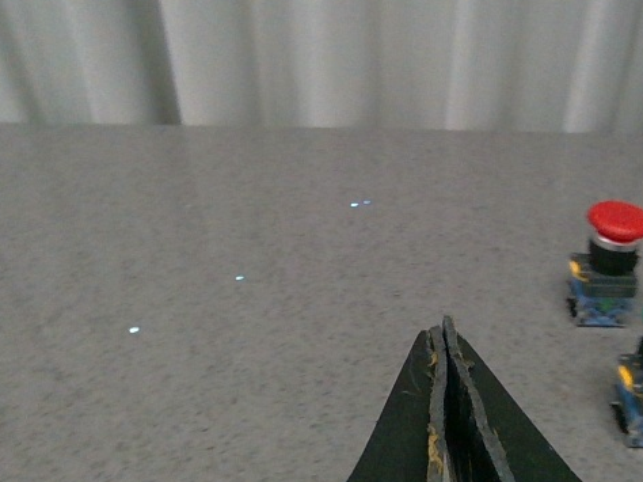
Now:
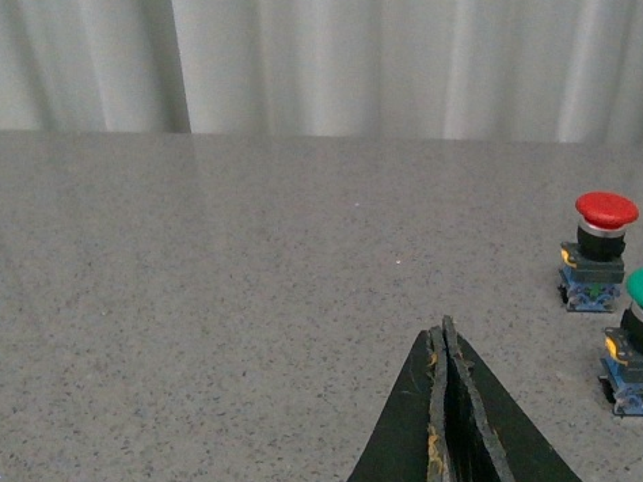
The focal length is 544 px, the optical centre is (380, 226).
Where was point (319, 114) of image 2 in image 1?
[315, 105]
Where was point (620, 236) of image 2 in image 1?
[634, 250]
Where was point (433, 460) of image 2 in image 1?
on the gripper
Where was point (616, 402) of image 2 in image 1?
[630, 433]
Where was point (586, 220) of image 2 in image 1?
[599, 233]
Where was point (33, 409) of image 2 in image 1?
[9, 444]
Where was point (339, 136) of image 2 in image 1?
[337, 127]
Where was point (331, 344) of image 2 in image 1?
[327, 365]
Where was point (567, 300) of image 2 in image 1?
[576, 314]
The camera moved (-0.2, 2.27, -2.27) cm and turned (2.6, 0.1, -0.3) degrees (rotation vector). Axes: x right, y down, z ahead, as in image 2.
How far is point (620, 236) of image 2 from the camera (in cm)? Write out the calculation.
Same point in image 1: (634, 250)
Lens distortion: small
With the camera's turn undone = (634, 250) rotated by (-2.6, -0.1, 0.3) degrees = (633, 276)
Disparity in y = 276 − 236 = 40 px
Pixels from centre = 276 − 226 = 50 px
Depth = (focal length × move down − pixels from centre × move ahead) / disparity = (544 × 2.27 − 50 × (-2.27)) / 40 = (1234.88 − (-113.5)) / 40 = 1348.38 / 40 = 33.7 cm
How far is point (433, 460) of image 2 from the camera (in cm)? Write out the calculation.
Same point in image 1: it moves with the camera, so can't triangulate
Depth ≈ 6.7 cm
